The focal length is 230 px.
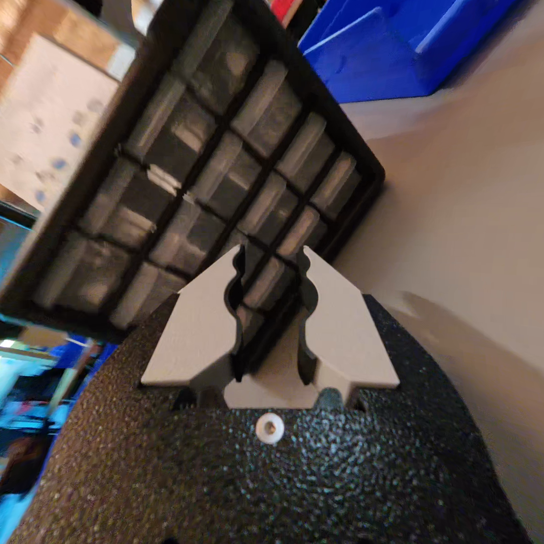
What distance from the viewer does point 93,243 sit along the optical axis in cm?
15.7

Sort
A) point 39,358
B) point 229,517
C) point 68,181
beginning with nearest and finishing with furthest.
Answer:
1. point 229,517
2. point 68,181
3. point 39,358

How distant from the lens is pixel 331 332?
3.07 inches

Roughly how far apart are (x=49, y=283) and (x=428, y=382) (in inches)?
8.24

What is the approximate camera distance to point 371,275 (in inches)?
7.95

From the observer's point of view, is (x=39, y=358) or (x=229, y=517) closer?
(x=229, y=517)

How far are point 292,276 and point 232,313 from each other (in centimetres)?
15.8

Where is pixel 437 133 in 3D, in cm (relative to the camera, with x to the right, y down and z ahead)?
(15.8, -13.2, 21.8)

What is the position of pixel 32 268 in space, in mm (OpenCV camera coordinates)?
(-149, -2, 142)

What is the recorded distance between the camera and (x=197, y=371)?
0.065 meters

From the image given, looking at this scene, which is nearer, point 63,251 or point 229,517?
point 229,517

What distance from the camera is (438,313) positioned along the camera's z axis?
15.0cm

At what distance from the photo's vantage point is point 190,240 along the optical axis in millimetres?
185

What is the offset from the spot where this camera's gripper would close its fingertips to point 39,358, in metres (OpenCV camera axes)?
(-4.986, 1.877, 4.742)

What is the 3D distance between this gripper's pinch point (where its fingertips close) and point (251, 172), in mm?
78

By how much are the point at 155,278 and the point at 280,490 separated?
0.548 ft

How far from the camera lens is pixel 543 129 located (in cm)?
15.3

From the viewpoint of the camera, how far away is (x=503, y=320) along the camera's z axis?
126mm

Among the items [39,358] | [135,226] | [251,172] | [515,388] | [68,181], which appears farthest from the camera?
[39,358]

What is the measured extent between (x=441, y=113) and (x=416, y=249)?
0.508 feet

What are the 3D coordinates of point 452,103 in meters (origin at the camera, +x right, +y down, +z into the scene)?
(0.175, -0.163, 0.221)

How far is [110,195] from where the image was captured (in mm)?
147

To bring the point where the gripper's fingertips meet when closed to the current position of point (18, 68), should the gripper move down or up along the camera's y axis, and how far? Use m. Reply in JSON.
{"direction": "up", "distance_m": 0.390}

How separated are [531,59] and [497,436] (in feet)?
0.904

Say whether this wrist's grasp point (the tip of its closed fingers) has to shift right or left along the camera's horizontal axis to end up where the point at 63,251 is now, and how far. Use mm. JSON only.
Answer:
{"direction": "left", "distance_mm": 136}

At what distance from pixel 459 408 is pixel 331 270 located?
0.066 metres
